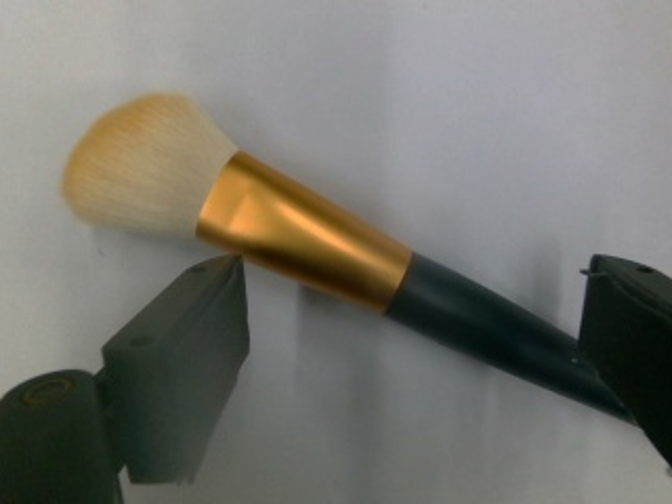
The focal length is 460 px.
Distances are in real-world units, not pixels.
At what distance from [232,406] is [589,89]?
0.124 m

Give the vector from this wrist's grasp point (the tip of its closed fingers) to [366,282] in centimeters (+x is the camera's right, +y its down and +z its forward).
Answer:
(-1.2, 0.1, -0.8)

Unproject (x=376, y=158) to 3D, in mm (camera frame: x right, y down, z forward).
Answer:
(11, -24, 115)

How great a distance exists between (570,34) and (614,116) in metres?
0.023

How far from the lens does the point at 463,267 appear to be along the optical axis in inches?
4.54

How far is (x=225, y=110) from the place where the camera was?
0.117 meters

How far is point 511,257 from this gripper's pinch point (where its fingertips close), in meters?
0.027

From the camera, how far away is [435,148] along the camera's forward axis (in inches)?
4.44

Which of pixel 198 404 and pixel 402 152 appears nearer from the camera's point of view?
pixel 198 404

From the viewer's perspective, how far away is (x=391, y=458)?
0.124m

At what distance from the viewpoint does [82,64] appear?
119 millimetres

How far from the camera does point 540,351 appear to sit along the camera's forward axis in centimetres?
10.4

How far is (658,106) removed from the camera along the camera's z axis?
106 millimetres

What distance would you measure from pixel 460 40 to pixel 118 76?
86mm

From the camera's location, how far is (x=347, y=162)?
115 millimetres

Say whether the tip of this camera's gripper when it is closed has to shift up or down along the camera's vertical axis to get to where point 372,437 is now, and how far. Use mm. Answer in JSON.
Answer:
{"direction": "down", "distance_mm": 44}

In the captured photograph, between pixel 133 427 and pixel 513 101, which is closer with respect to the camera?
pixel 133 427

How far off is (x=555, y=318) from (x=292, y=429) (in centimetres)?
7.6

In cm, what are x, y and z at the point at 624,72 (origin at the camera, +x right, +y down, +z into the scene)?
(7.1, -4.4, 10.6)

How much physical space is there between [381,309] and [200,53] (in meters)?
0.077

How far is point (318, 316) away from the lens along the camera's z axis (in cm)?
12.1

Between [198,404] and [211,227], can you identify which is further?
[211,227]

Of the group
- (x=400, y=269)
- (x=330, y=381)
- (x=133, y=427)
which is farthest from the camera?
(x=330, y=381)

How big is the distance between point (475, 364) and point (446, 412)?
0.051ft

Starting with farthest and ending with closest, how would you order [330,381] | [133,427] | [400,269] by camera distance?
[330,381], [400,269], [133,427]

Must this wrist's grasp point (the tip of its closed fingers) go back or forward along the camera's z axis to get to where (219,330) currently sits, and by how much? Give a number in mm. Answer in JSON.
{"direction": "back", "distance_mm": 30}

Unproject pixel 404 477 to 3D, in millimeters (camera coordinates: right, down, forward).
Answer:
(19, 62, 124)
